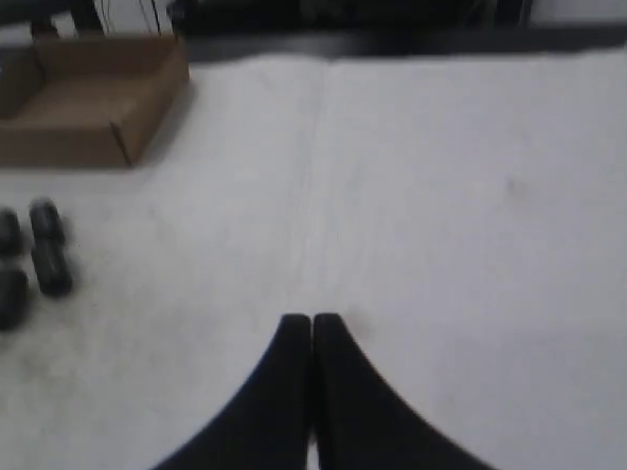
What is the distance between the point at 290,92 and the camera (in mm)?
476

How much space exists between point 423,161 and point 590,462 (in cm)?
22.1

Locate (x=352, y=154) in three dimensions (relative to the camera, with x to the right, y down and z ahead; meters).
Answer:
(0.030, -0.063, 0.399)

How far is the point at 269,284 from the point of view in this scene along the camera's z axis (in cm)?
31.3

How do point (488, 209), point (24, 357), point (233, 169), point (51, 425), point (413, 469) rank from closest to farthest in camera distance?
point (413, 469) < point (51, 425) < point (24, 357) < point (488, 209) < point (233, 169)

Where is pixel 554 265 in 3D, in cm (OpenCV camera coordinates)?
(14.0, 1.7, 30.5)

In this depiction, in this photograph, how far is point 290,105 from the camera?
459 millimetres

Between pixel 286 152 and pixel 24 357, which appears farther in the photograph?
pixel 286 152

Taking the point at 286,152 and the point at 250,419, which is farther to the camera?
the point at 286,152

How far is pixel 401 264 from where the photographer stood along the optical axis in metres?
0.316

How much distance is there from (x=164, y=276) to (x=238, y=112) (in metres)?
0.191

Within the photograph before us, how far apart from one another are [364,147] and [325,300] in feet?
0.496

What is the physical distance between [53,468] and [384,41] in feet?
1.545

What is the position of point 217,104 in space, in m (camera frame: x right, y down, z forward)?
(-0.088, -0.120, 0.471)

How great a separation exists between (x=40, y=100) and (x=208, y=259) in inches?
11.85

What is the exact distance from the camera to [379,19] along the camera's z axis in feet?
7.157

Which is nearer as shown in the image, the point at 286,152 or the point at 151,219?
the point at 151,219

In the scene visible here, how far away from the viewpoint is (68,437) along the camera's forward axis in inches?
10.07

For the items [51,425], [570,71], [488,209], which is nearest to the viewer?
[51,425]

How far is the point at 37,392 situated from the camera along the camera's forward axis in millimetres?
275

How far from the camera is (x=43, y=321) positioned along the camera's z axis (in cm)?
30.8

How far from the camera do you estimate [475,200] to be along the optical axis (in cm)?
34.9

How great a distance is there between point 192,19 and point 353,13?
0.802 meters
